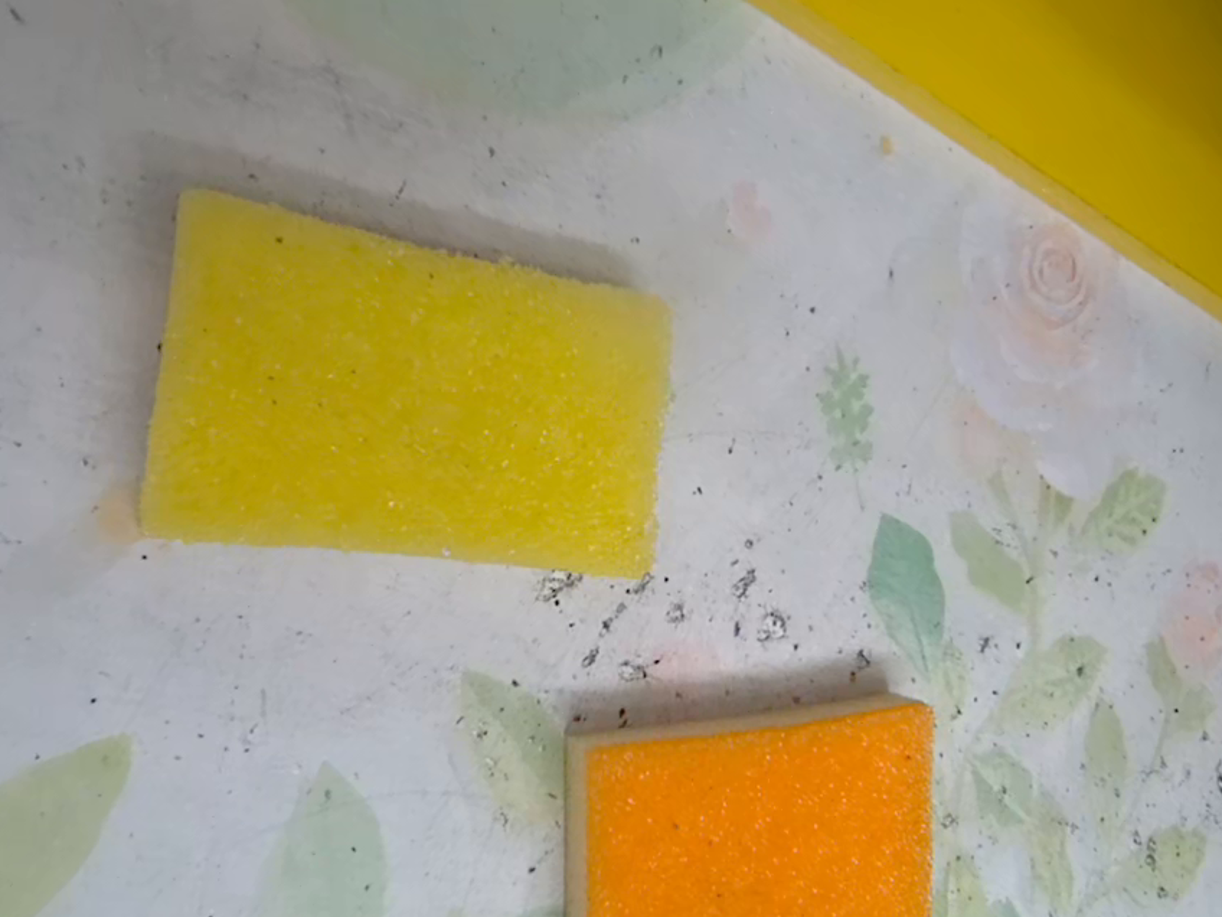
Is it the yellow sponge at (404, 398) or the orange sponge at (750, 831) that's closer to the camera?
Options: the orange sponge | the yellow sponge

the yellow sponge

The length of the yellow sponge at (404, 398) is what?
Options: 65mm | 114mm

114mm

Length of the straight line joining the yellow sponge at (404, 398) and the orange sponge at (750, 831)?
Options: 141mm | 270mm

141mm

